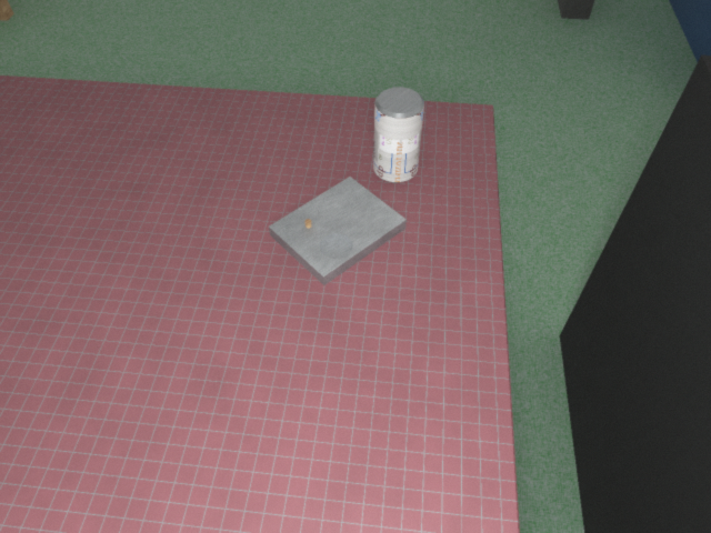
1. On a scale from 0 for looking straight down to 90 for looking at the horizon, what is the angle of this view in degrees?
about 39°
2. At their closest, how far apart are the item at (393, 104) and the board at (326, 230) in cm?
about 4.0 centimetres
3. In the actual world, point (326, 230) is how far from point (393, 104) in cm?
about 18.8 centimetres
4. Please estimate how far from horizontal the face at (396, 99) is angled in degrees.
about 0°
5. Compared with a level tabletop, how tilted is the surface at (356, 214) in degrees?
about 0°
